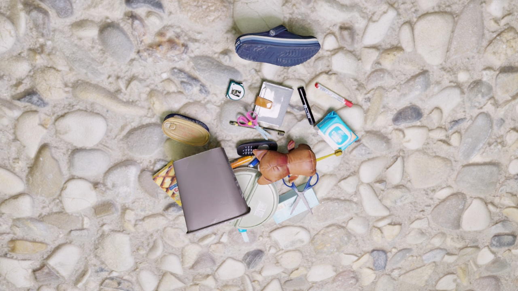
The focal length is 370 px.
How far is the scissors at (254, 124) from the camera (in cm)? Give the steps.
Edge pixels: (246, 112), (267, 140)
Physical span across the line of sight ≈ 10.8 cm
Apparent span = sqrt((267 - 246)^2 + (140 - 112)^2) = 35 px
Depth = focal length * physical span / apparent span = 370 * 10.8 / 35 = 114.2 cm
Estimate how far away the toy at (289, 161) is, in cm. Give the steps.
Edge pixels: (258, 170), (315, 154)
Physical span across the line of sight ≈ 18.9 cm
Apparent span = sqrt((315 - 258)^2 + (170 - 154)^2) = 59 px
Depth = focal length * physical span / apparent span = 370 * 18.9 / 59 = 118.5 cm
